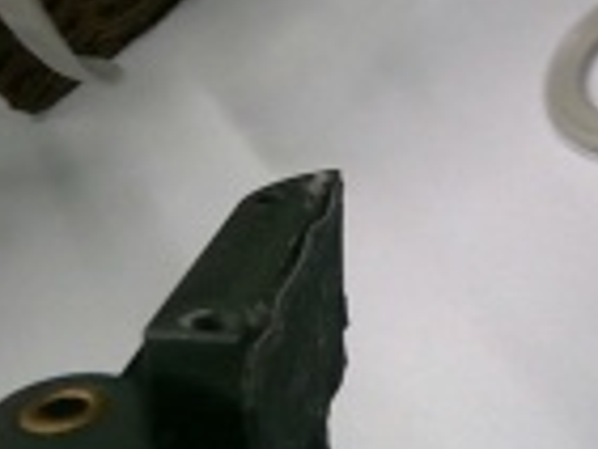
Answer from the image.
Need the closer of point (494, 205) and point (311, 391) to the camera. point (311, 391)
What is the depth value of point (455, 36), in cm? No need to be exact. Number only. 31
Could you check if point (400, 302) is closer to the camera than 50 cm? Yes
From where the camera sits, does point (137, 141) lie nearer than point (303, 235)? No
